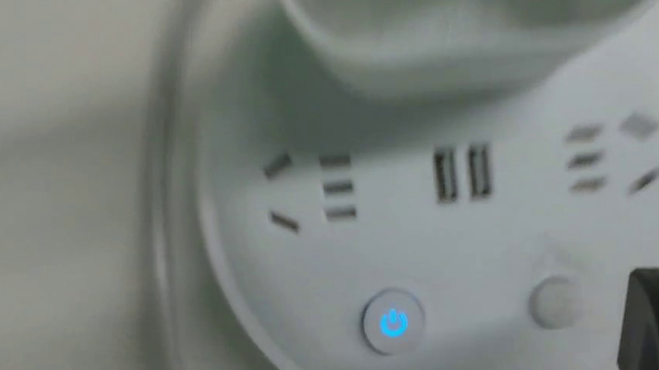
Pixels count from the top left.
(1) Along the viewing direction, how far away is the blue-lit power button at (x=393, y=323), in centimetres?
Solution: Approximately 18.1 centimetres.
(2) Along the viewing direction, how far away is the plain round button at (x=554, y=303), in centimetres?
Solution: Approximately 18.6 centimetres.
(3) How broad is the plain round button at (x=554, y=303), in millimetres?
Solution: That'd be about 14 millimetres.
